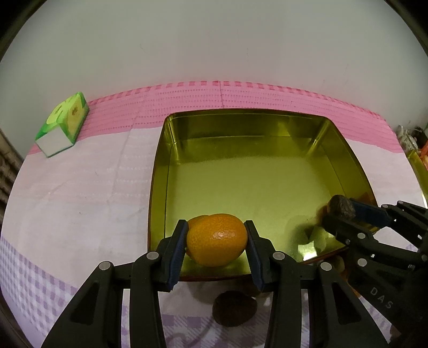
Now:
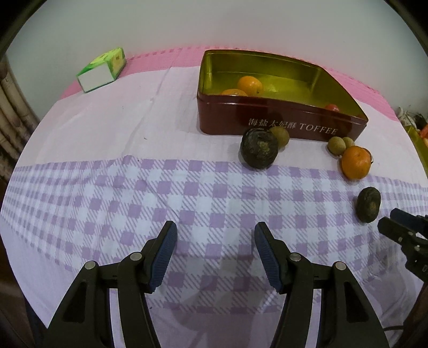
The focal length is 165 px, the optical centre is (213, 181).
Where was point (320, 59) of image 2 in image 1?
[318, 87]
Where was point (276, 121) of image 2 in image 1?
hidden
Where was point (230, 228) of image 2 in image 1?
out of view
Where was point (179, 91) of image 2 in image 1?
[136, 188]
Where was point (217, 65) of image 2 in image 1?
[184, 132]
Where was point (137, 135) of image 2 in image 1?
hidden
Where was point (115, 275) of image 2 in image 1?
on the gripper
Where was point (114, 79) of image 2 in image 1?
[72, 143]
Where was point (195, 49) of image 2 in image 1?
[165, 90]
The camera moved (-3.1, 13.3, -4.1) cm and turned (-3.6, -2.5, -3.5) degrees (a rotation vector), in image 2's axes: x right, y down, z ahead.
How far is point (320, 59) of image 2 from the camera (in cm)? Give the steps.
Match in image 1: (318, 87)
Lens distortion: too large to triangulate
Depth ≈ 31.9 cm
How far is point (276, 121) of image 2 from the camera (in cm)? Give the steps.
Match in image 1: hidden, so can't triangulate
Depth ≈ 16.0 cm
